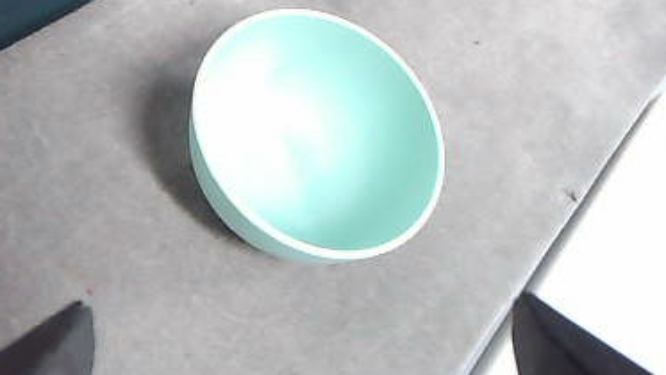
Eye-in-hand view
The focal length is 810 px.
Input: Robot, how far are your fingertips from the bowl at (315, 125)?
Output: About 30.1 centimeters
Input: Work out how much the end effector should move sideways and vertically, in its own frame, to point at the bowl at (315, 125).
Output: 0.4 centimeters to the right, 7.7 centimeters down
